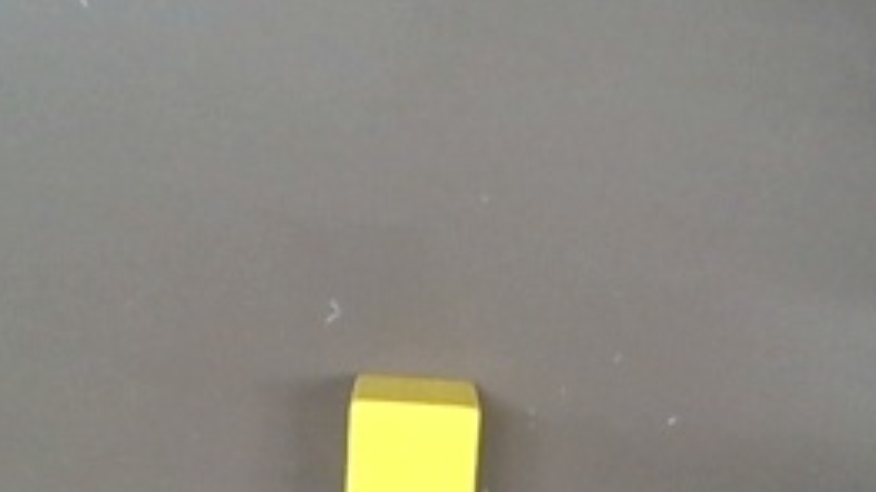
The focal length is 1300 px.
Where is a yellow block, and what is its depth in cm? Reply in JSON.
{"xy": [412, 426], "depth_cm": 49.4}
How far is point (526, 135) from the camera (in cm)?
52.0
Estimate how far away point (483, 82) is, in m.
0.516
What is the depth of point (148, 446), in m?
0.548
